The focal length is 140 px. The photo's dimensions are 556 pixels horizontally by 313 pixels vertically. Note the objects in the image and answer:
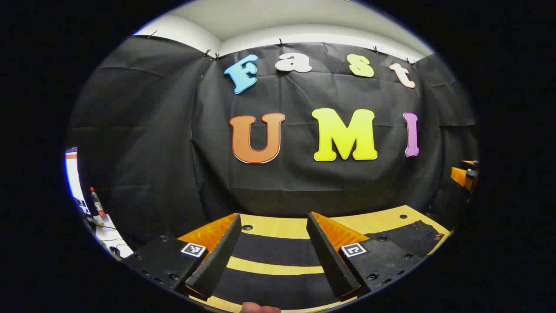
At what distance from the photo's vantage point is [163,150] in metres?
0.559

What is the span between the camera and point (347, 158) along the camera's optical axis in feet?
2.034

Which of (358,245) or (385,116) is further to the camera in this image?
(385,116)

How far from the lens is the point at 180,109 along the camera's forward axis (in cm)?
63.9

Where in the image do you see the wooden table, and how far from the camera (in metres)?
(278, 225), 0.570 metres

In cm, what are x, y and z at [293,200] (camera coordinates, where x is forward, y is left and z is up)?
(67.5, -8.6, -23.7)

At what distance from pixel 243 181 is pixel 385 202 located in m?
0.826

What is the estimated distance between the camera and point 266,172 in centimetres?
69.8

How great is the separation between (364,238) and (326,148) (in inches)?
23.93

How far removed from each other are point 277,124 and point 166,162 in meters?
0.645

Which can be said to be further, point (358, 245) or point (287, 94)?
point (287, 94)

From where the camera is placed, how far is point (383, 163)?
1.859ft

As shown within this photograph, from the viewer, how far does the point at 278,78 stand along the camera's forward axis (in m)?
0.709

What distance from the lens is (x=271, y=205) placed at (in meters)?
0.698

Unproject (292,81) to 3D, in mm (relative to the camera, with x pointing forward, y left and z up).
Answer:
(689, -94, 512)

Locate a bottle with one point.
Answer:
(98, 204)

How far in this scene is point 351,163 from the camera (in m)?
0.613

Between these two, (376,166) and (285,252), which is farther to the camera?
(376,166)

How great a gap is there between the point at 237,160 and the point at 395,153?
2.882 feet
